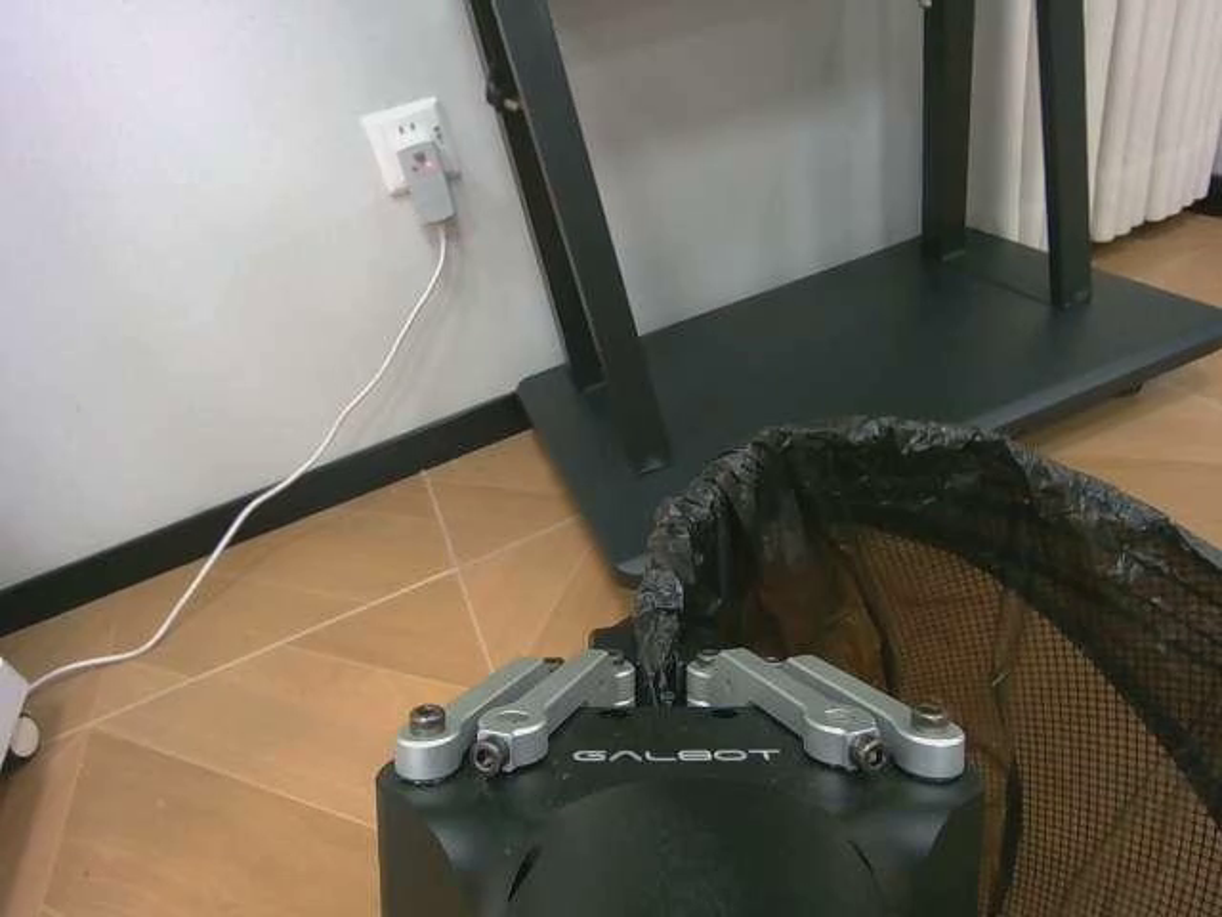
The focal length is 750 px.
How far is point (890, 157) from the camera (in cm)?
107.2
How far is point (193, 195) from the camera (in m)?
0.789
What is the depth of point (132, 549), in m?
0.936
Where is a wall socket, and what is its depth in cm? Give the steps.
Location: (396, 128)
Edge pixels: (376, 156), (447, 134)
Size in pixels = sqrt((447 - 376)**2 + (156 - 134)**2) = 74 px
Real size ~ 8.2 cm
Depth = focal length * real size / size in pixels = 750 * 8.2 / 74 = 83.1 cm
